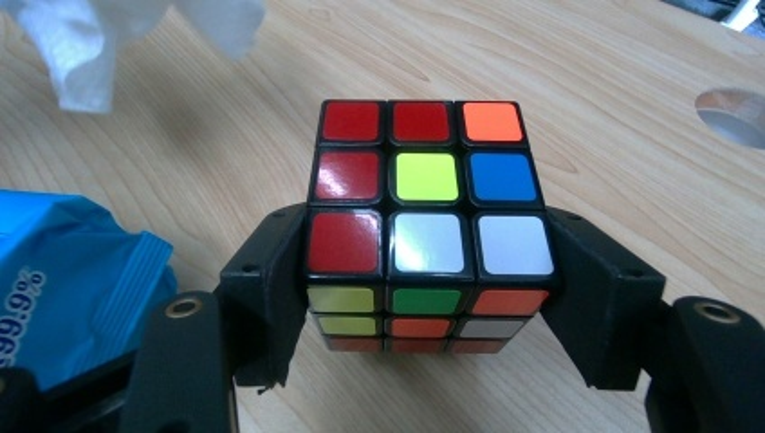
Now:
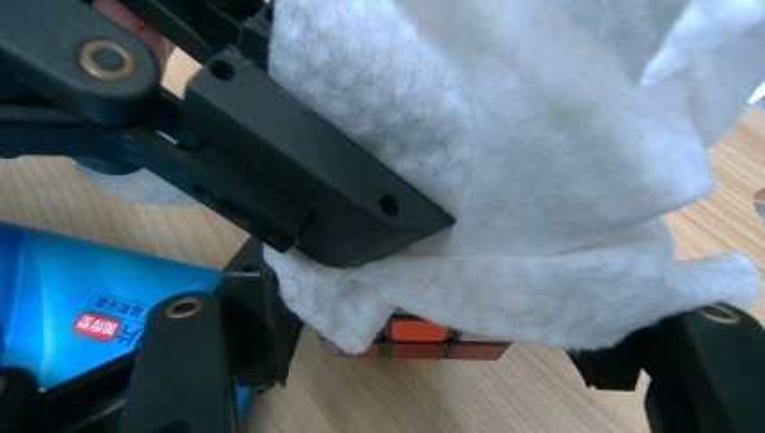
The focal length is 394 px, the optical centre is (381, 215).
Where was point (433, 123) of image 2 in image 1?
out of view
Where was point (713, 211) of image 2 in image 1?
[655, 118]
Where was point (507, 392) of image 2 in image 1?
hidden
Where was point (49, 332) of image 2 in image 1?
out of view
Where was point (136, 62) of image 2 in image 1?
out of view
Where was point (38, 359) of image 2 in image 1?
out of view
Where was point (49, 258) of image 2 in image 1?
out of view
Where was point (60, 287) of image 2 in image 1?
out of view
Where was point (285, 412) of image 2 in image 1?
hidden
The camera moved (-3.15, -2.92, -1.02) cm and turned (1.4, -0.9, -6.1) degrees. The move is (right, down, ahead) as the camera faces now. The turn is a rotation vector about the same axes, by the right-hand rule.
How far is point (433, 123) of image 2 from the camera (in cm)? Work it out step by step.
Match in image 1: out of view, so can't triangulate
Depth by eye ≈ 4.9 cm
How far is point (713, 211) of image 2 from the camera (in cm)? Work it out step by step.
Match in image 1: (655, 118)
Lens distortion: small
Without the rotation = (655, 118) rotated by (-1.4, 0.9, 6.1) degrees = (671, 157)
Parallax in y = 157 − 211 = -54 px
Pixels from centre = 157 − 215 = -58 px
Depth = (focal length × move down − pixels from centre × move ahead) ÷ parallax = (394 × (-2.92) − (-58) × (-1.02)) ÷ (-54) = (-1150.48 − 59.16) ÷ (-54) = -1209.64 ÷ (-54) = 22.4 cm
